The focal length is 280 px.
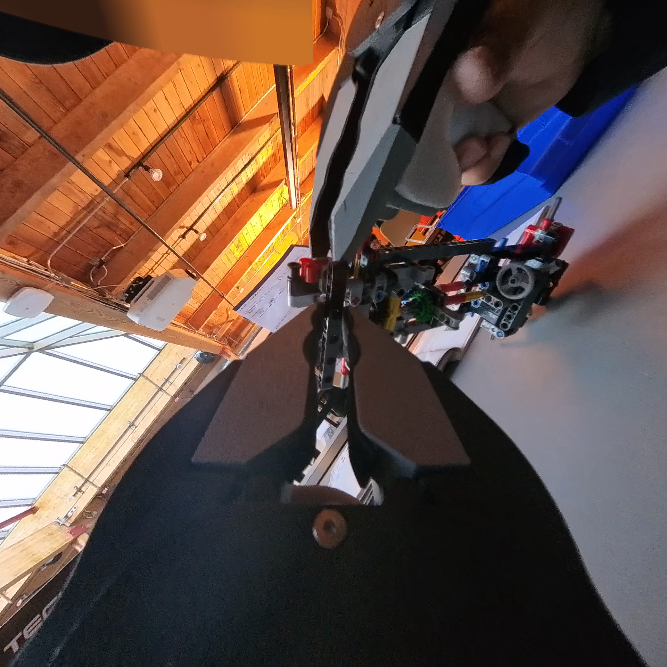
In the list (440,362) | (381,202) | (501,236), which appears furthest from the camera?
(501,236)

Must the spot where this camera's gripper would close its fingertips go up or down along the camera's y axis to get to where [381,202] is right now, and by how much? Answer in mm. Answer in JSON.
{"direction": "up", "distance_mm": 43}

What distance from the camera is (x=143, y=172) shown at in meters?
2.925

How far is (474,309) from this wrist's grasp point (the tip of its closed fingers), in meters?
0.149

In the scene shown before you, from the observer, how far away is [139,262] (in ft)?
10.544

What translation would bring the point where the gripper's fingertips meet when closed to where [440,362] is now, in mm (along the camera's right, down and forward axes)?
(128, 50, 183)

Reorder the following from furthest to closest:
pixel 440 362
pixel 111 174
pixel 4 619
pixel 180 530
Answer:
pixel 4 619, pixel 111 174, pixel 440 362, pixel 180 530

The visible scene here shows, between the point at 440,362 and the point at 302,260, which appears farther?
the point at 440,362

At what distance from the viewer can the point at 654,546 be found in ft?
0.327

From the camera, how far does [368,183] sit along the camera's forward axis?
11.9cm

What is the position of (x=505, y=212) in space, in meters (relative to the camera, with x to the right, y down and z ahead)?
(0.312, -0.219, 0.506)

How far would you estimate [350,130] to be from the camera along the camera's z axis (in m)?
0.143

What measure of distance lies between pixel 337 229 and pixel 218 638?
130 millimetres

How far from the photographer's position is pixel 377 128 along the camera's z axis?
0.116 metres

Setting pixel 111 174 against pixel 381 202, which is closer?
pixel 381 202

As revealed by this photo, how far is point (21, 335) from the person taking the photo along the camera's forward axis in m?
4.547

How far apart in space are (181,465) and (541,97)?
242mm

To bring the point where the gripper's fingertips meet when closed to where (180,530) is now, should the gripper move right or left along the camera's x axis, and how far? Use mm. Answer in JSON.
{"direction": "left", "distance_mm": 27}

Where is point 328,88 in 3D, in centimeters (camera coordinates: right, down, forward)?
(-8.4, -405.9, 464.1)

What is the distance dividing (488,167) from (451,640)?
8.32 inches

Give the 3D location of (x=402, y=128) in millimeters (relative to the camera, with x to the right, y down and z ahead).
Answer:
(27, -80, 109)

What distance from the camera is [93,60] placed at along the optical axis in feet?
6.799

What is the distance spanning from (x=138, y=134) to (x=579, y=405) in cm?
372.0

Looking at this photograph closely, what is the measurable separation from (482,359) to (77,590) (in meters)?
0.318

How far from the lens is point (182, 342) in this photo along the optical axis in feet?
15.222

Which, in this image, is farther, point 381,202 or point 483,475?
point 381,202

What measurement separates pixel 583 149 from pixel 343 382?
0.521 meters
